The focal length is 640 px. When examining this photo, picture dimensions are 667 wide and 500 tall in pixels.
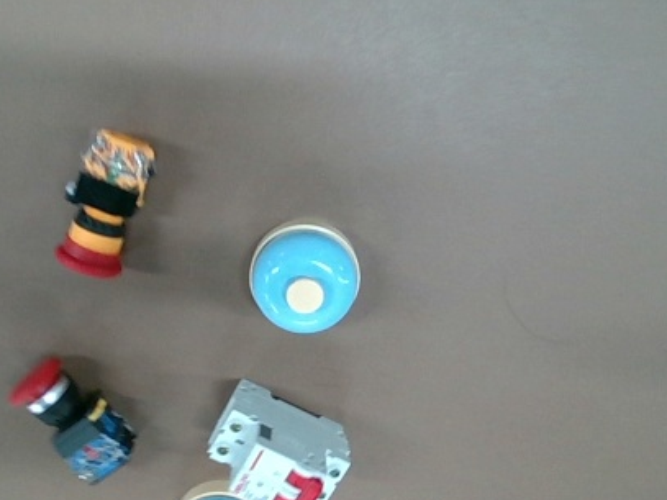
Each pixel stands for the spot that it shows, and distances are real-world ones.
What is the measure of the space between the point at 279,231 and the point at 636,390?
242mm

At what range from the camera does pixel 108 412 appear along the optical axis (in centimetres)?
38.6

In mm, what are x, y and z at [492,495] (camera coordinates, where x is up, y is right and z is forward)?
(-163, 105, 423)

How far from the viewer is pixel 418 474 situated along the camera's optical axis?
41.6 centimetres

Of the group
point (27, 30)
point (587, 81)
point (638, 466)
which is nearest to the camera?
point (27, 30)

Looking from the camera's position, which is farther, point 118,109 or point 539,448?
point 539,448

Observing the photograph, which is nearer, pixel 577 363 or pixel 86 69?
pixel 86 69

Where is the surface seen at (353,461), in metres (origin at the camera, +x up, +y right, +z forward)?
(-0.139, 0.012, 0.412)

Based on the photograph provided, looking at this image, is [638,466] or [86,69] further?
[638,466]

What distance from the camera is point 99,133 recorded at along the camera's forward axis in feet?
1.076

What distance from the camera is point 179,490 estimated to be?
1.353ft

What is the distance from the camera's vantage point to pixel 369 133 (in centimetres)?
35.7

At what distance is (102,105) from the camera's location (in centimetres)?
34.4

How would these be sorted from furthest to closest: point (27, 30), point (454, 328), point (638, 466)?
point (638, 466), point (454, 328), point (27, 30)

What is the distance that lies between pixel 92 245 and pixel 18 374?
0.120 metres

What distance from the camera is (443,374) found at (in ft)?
1.304

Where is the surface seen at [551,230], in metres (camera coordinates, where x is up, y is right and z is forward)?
(0.011, 0.123, 0.376)

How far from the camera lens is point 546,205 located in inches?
14.65

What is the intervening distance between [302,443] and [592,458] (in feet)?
0.639

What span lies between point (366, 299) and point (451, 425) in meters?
0.102

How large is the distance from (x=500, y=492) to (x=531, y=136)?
23.0 centimetres

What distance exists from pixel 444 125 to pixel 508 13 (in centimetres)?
6.3

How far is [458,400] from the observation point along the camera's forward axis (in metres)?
0.403
